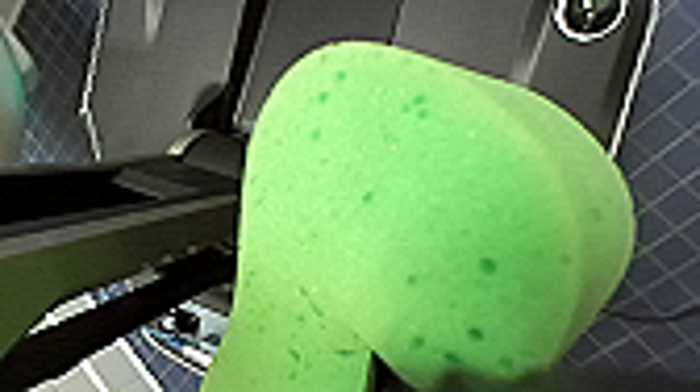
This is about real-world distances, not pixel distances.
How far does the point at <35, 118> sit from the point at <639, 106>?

Approximately 131.1 cm.

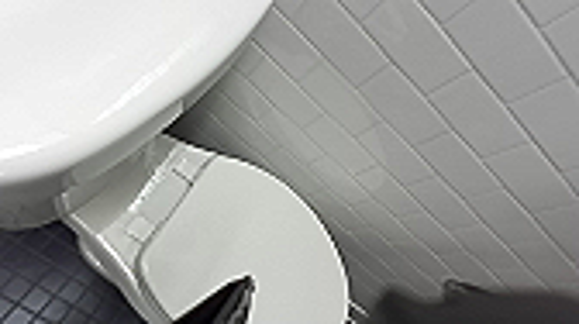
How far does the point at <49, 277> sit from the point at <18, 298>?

Approximately 6.9 cm.

